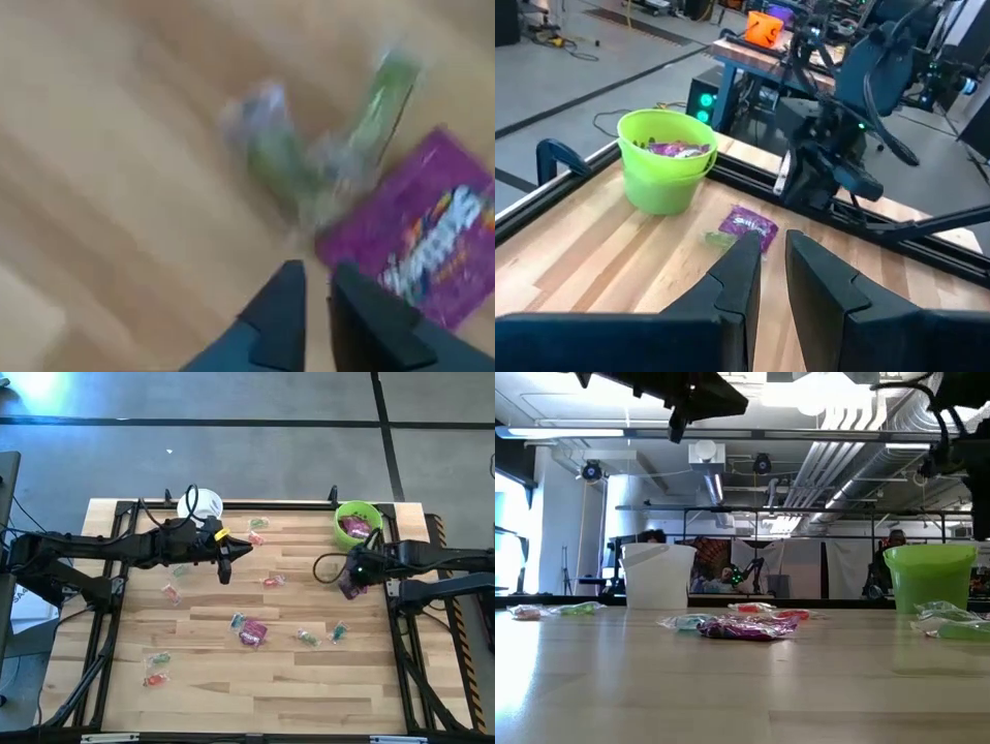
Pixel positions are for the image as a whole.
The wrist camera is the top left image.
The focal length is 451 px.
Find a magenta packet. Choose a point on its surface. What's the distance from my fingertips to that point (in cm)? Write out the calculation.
Where the fingertips would meet: at (322, 278), depth ≈ 10.9 cm
Magenta packet: at (437, 244), depth ≈ 20.6 cm
Forward = object depth − fingertip depth = 20.6 − 10.9 = 9.7 cm
Right of the fingertips ≈ 6.2 cm
Down from the fingertips ≈ 0.1 cm
Distance = √(forward² + right² + down²) = √(9.7² + 6.2² + 0.1²) = 11.5 cm
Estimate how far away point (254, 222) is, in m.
0.215
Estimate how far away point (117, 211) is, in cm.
21.8
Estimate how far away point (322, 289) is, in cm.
21.5
